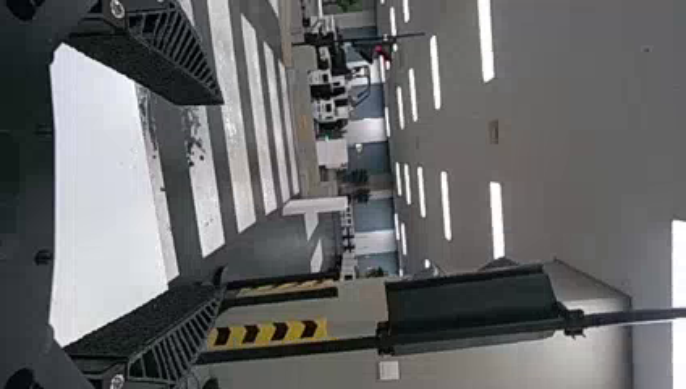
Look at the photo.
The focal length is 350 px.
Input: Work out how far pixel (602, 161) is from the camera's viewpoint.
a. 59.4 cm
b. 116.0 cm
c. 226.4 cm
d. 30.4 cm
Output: c
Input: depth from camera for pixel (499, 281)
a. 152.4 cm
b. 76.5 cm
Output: a
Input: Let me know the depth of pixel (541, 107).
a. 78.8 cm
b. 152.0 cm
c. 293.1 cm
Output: c
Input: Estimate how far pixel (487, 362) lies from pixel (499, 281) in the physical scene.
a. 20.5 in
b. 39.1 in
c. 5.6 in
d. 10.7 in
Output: b
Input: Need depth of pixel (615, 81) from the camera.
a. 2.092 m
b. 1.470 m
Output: a
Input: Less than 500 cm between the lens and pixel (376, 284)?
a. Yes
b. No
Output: a
